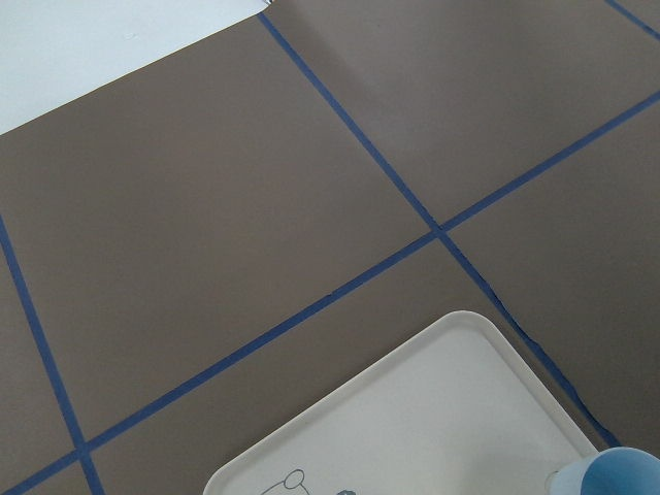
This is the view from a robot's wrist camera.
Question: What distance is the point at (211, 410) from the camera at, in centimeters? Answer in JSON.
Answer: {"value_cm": 44.0}

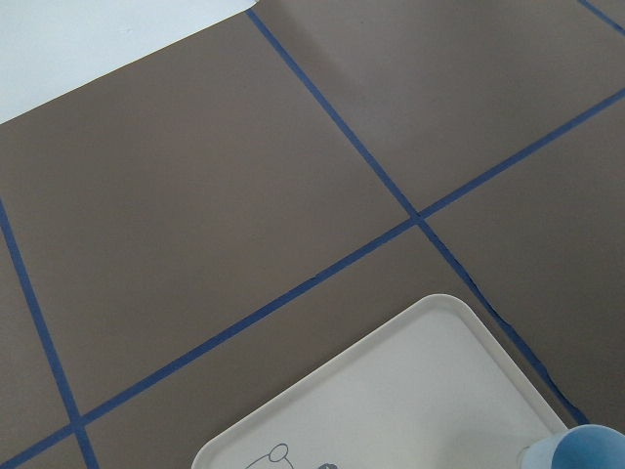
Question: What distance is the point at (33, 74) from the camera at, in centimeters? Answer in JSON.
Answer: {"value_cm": 75.3}

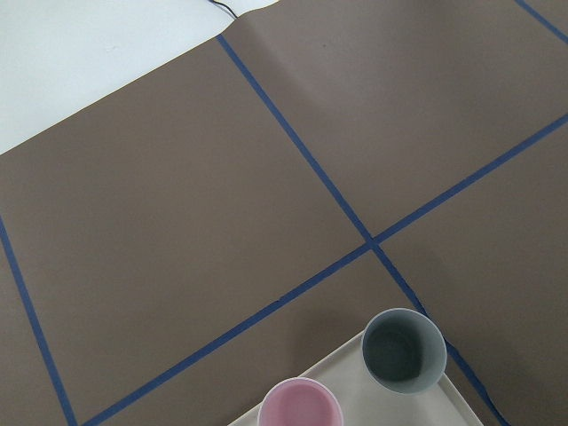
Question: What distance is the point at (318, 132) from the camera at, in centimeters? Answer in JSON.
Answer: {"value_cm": 55.9}

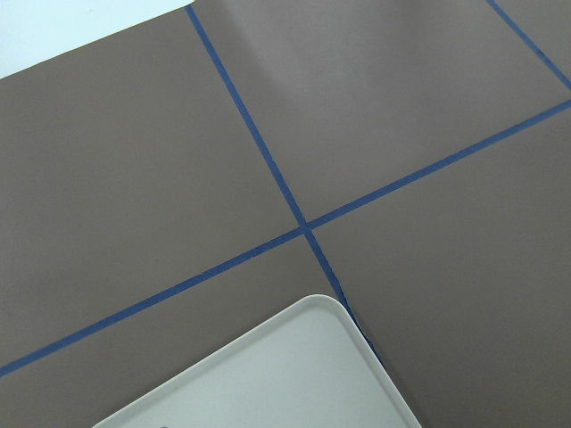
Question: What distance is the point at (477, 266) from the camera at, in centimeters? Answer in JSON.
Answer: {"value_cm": 46.4}

